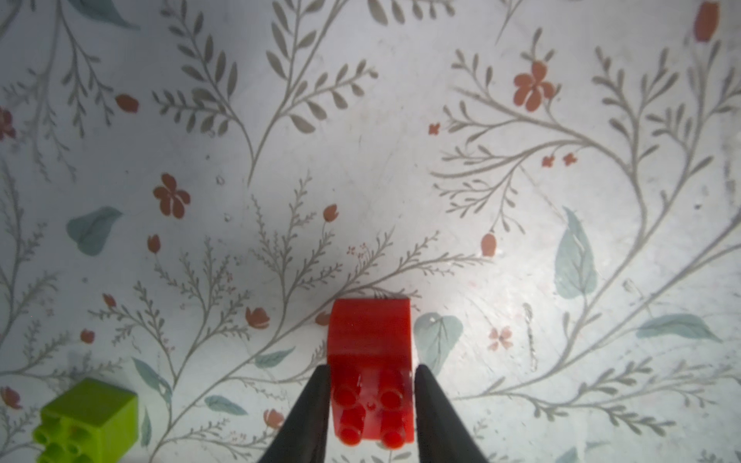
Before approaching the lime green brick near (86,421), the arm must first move 13.7 centimetres to the left and 4.5 centimetres down.
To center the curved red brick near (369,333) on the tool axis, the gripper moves 0.0 centimetres to the left and 1.5 centimetres up.
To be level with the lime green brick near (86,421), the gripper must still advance 1.0 centimetres.
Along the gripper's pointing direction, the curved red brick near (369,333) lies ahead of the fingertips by 0.6 centimetres.
